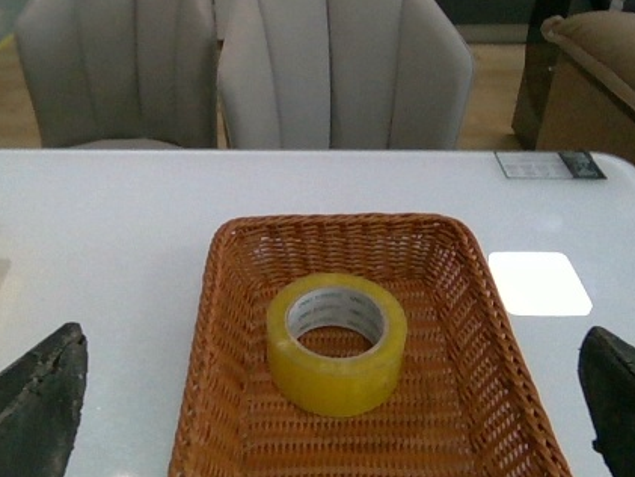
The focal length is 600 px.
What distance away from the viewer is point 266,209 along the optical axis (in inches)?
28.80

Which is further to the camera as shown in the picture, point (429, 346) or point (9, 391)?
point (429, 346)

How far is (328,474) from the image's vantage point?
1.439ft

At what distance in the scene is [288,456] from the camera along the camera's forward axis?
449mm

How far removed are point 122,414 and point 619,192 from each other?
0.663 meters

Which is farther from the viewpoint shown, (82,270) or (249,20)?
(249,20)

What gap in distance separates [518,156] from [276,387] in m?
0.538

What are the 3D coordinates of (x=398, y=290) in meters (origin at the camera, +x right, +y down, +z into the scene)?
(0.079, 0.050, 0.597)

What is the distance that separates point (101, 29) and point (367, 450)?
124.1 centimetres

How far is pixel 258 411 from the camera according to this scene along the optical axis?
0.479 metres

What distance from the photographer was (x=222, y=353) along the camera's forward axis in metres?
0.478

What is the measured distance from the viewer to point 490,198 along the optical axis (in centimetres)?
77.4

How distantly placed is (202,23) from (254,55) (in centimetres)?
26.1

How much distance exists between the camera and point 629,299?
627 millimetres

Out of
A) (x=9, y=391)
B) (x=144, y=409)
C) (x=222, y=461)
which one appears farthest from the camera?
(x=144, y=409)

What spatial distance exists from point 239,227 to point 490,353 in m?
0.254

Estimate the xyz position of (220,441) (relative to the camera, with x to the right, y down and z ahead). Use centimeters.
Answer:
(-6.9, 14.3, 42.9)

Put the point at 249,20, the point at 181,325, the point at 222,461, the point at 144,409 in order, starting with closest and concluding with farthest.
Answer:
the point at 222,461 < the point at 144,409 < the point at 181,325 < the point at 249,20

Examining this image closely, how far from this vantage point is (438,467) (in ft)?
1.463

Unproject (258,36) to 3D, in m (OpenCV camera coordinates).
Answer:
(-0.109, -0.372, 1.086)

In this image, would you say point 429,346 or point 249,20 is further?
point 249,20

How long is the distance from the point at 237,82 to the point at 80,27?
0.578 m

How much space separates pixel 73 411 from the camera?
93 millimetres
